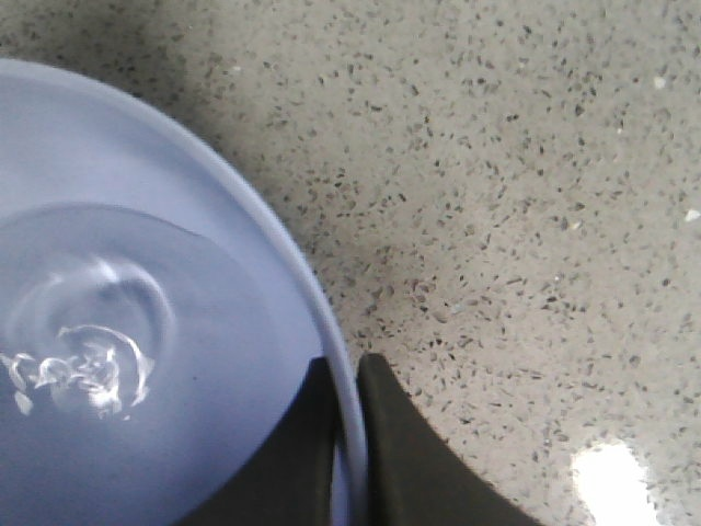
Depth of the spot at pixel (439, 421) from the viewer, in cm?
approximately 16.3 cm
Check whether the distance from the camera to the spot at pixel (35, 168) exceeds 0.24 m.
no
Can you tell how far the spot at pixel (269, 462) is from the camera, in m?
approximately 0.075 m
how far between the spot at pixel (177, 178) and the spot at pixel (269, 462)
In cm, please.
approximately 8.5 cm
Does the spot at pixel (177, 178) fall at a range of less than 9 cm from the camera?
no
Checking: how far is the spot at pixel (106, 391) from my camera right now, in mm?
approximately 160 mm
